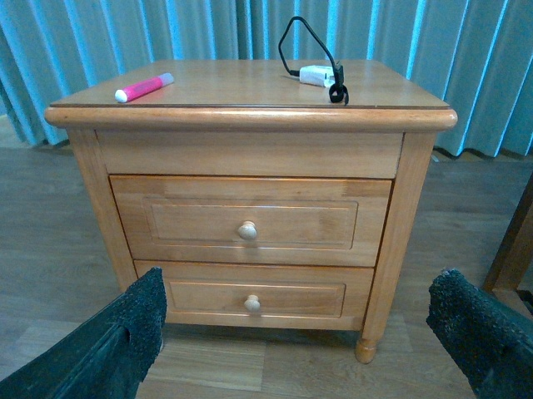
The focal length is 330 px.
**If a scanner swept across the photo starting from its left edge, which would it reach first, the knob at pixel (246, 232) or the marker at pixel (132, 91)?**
The marker

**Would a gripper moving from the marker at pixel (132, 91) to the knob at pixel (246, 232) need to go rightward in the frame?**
Yes

